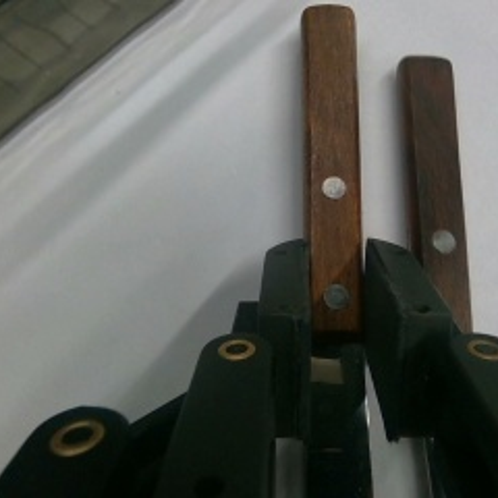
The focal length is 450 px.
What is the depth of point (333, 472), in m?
0.08
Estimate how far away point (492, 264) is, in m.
0.12
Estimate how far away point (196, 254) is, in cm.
11.8
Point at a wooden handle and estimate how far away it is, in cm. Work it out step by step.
Pixel: (436, 220)
Edge pixels: (409, 196), (461, 192)
Apparent size = √((461 − 409)² + (196 − 192)²) = 52 px
Actual size ≈ 1.4 cm
Depth = focal length × actual size ÷ apparent size = 450 × 1.4 ÷ 52 = 12.1 cm
